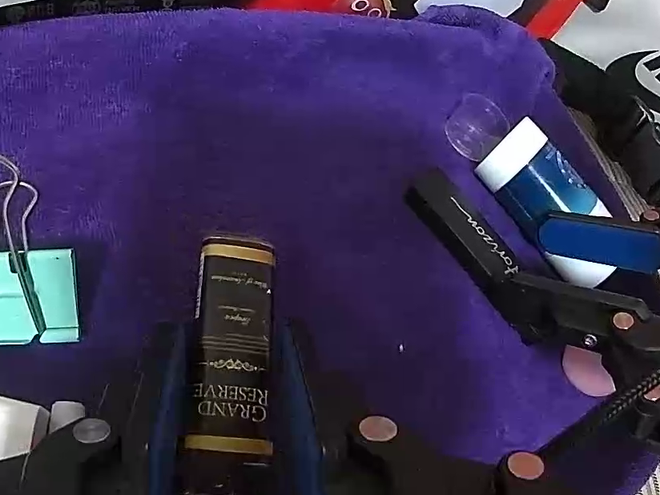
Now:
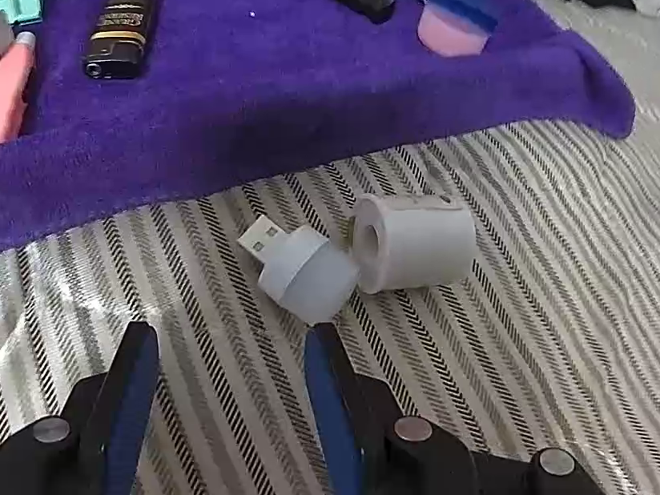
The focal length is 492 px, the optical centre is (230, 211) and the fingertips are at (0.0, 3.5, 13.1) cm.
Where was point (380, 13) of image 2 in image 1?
[536, 329]
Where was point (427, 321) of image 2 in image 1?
out of view
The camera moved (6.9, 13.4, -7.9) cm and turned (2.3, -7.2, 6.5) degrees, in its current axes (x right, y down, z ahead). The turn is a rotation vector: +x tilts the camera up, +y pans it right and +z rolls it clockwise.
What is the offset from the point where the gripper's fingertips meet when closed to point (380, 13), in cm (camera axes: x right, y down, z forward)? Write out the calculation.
In image 1: (536, 329)
Lens distortion: too large to triangulate
Depth: about 21.5 cm
Right of the camera: about 7.2 cm
Down from the camera: about -9.5 cm
Offset = (right, down, depth) - fingertips = (7.2, -9.5, 21.5) - (0.0, 3.5, 13.1) = (7.2, -13.0, 8.4) cm
Would closing now pinch that exact spot? no
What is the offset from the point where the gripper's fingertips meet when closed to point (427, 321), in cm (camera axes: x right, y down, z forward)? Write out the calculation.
In image 1: out of view, so can't triangulate
Depth: about 14.3 cm
Right of the camera: about 6.2 cm
Down from the camera: about 3.5 cm
Offset = (right, down, depth) - fingertips = (6.2, 3.5, 14.3) - (0.0, 3.5, 13.1) = (6.2, 0.0, 1.2) cm
Would closing now pinch that exact spot? no
